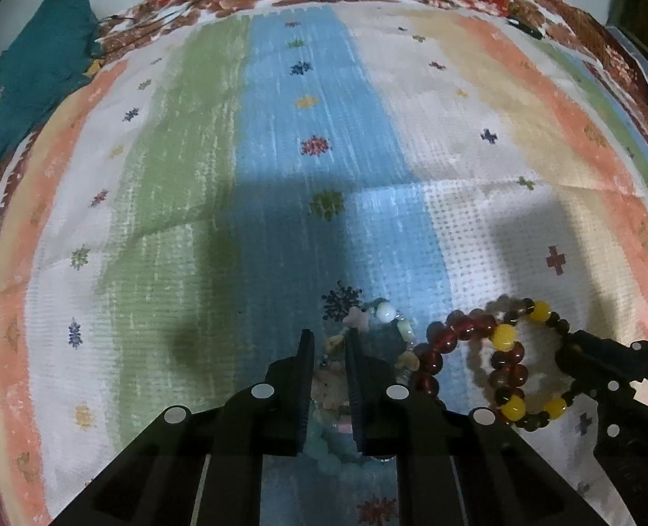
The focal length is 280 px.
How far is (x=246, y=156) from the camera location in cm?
18.5

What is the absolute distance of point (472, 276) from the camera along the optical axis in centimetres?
14.2

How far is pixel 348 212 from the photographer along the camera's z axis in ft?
0.528

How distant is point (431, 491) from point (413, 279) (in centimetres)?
11.5

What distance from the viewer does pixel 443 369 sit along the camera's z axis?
127mm

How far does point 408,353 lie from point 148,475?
0.392ft

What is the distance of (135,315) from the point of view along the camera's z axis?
142 millimetres

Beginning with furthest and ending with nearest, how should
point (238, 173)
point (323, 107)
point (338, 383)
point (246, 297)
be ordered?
point (323, 107)
point (238, 173)
point (246, 297)
point (338, 383)

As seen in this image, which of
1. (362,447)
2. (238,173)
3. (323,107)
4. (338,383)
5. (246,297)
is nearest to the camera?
(362,447)

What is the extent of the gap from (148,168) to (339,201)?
0.158m

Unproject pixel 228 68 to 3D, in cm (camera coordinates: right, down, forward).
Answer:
(-10.2, -20.7, 23.8)

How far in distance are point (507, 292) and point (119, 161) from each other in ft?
1.033

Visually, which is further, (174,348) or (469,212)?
(469,212)

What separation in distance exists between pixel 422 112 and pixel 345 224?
0.125 metres

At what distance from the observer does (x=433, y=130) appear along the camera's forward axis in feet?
0.611

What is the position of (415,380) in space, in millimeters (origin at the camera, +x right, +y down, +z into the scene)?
(44, 56, 123)

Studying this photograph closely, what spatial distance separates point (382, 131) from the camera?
0.187 metres

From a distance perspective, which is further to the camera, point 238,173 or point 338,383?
point 238,173

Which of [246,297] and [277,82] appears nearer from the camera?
[246,297]

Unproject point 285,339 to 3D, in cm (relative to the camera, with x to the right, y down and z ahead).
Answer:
(-1.9, 3.8, 13.8)

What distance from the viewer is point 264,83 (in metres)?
0.221

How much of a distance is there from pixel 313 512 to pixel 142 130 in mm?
322

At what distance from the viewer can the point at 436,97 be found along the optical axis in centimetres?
20.3
